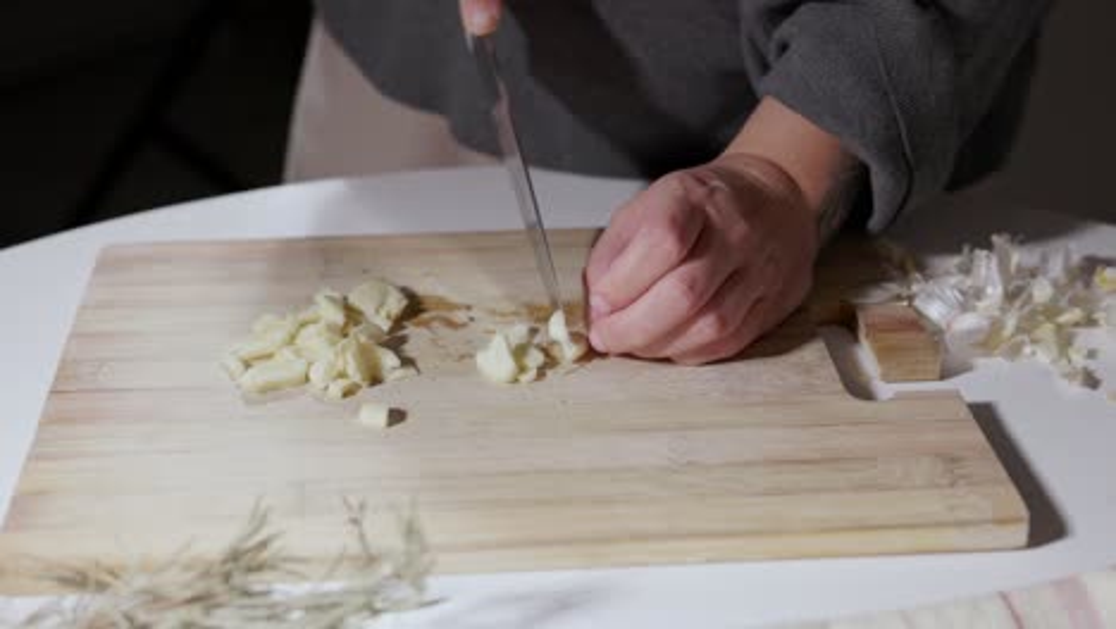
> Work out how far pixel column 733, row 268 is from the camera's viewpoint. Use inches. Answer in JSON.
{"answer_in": 40.7}
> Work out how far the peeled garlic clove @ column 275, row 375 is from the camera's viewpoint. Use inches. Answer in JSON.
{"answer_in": 39.2}
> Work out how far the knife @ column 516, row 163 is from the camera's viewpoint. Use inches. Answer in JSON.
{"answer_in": 41.5}
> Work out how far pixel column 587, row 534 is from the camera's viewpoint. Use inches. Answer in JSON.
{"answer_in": 36.0}
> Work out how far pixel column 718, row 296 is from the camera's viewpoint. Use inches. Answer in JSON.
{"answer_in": 40.5}
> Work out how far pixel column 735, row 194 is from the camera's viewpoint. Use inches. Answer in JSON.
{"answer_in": 41.4}
